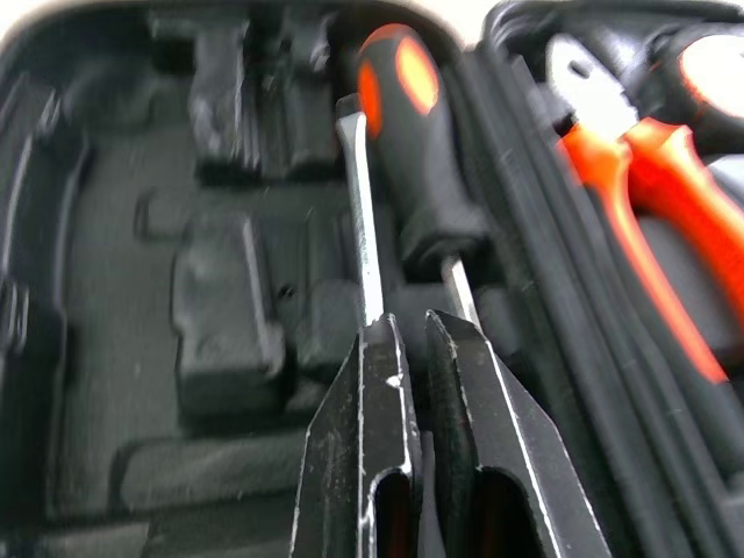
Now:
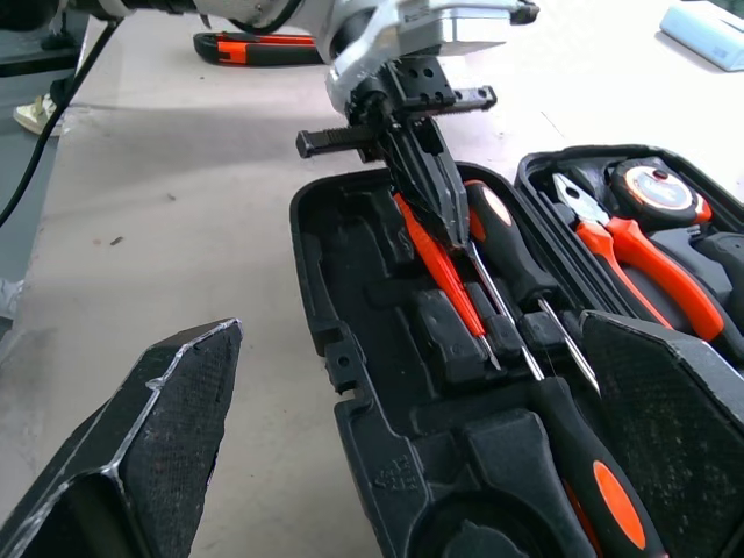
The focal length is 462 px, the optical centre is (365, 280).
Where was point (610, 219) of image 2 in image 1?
[638, 122]
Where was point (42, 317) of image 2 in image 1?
out of view
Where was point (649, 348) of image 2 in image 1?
on the gripper
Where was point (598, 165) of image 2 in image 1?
[643, 28]
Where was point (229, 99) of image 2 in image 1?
out of view
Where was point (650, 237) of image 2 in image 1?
[710, 164]
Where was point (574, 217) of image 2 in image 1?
[568, 113]
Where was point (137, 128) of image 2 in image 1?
out of view
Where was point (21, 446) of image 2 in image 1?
out of view
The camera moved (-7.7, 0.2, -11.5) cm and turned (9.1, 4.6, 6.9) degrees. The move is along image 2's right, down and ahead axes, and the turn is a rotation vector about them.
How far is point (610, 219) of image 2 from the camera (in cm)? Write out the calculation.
Same point in image 1: (638, 122)
Lens distortion: small
With the camera's turn undone = (638, 122) rotated by (-9.1, -4.6, -6.9) degrees = (565, 178)
Shift in x = 565 - 610 = -45 px
Pixels from centre = 565 - 365 = 200 px
Depth = (focal length · move right - pixels from centre · move ahead) / shift = (462 · (-7.7) - 200 · (-11.5)) / (-45) = (-3557.4 - (-2300)) / (-45) = -1257.4 / (-45) = 27.9 cm
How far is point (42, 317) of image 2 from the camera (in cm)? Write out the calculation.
Same point in image 1: out of view, so can't triangulate
Estimated depth ≈ 22.2 cm
